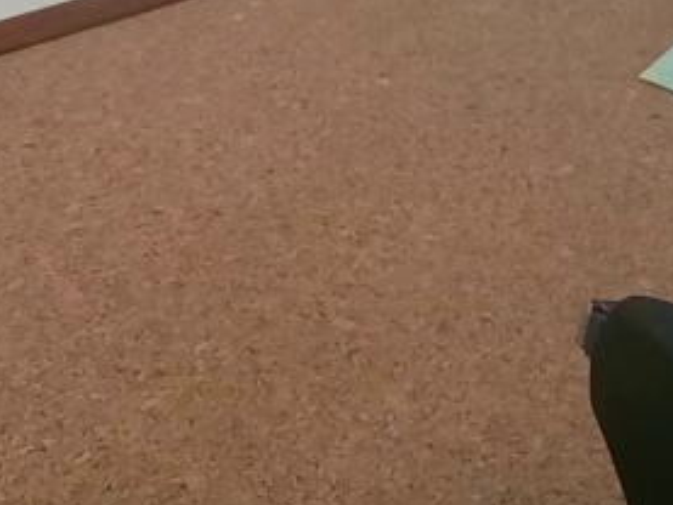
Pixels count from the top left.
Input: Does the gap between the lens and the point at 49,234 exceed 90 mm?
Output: Yes.
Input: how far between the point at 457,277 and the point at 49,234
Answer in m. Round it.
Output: 0.09 m.
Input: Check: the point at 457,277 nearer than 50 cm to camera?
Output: Yes.
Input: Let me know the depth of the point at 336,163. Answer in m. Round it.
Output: 0.26 m.
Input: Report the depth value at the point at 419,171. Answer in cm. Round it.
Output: 26 cm.
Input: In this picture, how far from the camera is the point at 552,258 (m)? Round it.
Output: 0.24 m.
